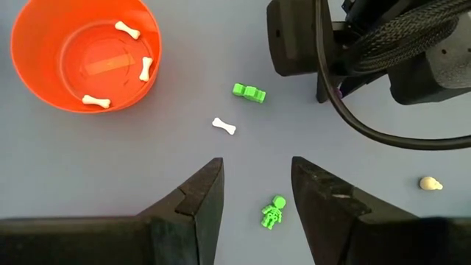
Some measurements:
1. how much to move the arm left or right and up or down so it lines up with the orange bowl near column 84, row 54
A rough figure will do. Answer in a sentence.
The move is 163mm to the left and 43mm up.
2. Do you know how far the fingertips are from the beige skull near column 431, row 183? A rough figure will do. Answer in a sentence.
Distance is 279mm.
3. Would you need to slide right to line up with the white bone near column 224, row 126? Write 1 for yes and 0 for no.
0
4. Relative to the TCP, is the green skeleton near column 274, row 212 off to the right? Write 1 for yes and 0 for no.
1
